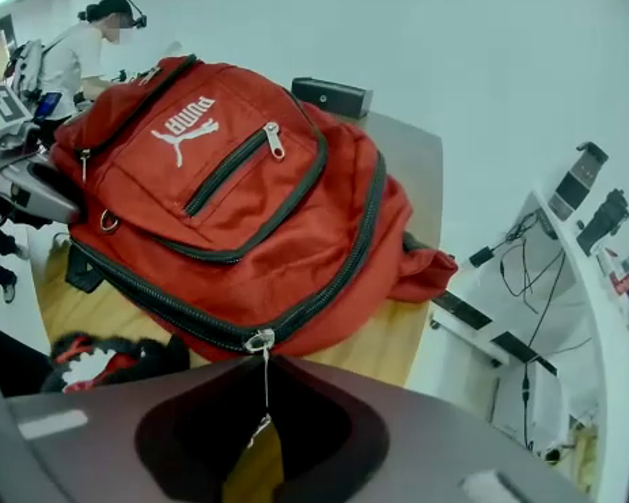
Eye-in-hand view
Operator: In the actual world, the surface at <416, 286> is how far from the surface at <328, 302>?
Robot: around 8.7 centimetres
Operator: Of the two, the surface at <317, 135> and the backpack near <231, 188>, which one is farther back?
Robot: the surface at <317, 135>
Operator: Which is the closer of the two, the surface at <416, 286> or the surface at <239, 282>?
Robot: the surface at <239, 282>
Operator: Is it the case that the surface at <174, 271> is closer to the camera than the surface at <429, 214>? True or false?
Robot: true
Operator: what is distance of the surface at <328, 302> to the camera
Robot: around 13.9 centimetres
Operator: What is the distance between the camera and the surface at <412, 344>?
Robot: around 15.6 centimetres
